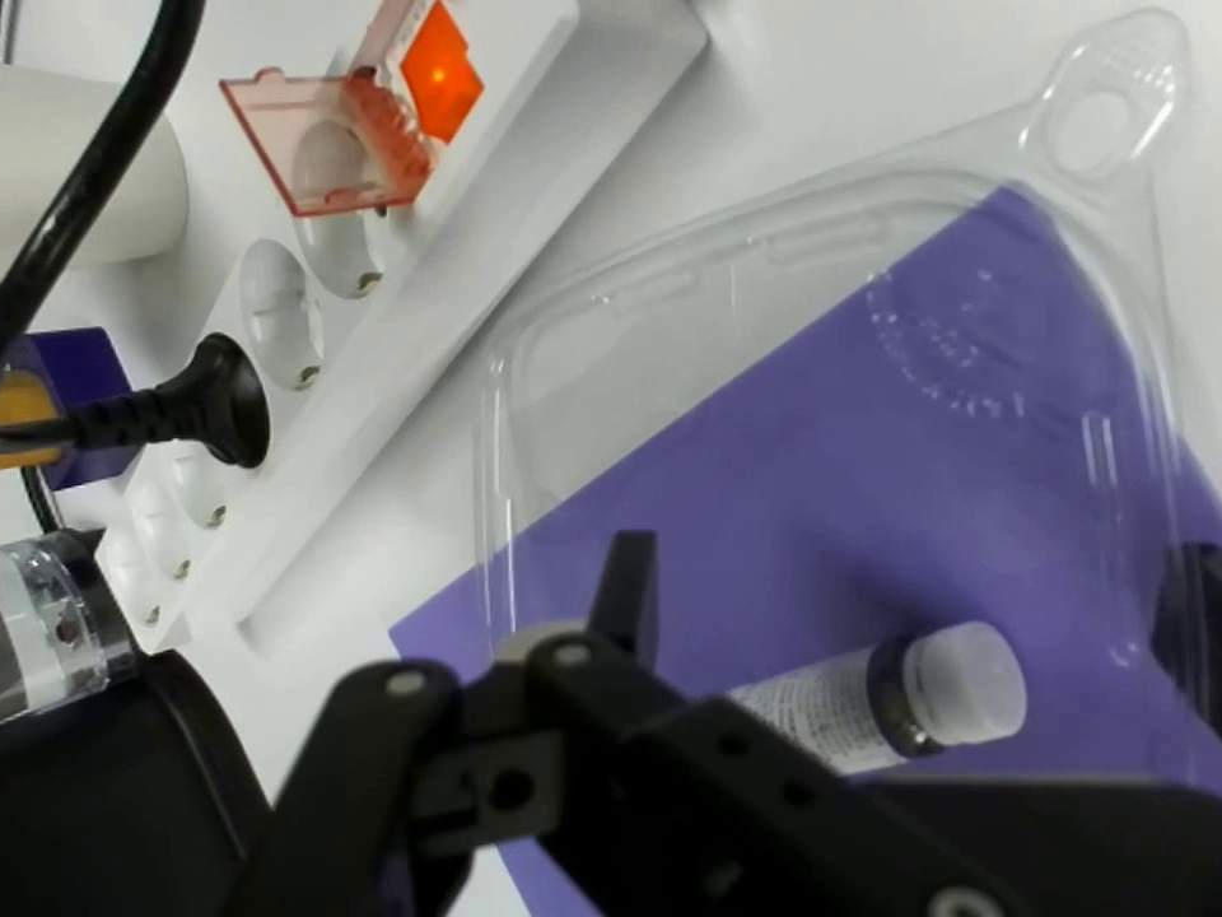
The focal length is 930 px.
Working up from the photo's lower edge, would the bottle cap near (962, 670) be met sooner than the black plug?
Yes.

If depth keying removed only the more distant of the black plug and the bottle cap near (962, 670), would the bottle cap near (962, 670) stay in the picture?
Yes.

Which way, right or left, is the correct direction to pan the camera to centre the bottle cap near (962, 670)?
Right.

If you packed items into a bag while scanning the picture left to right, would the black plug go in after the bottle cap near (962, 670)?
No.

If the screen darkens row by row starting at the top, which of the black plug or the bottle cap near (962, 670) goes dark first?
The black plug.

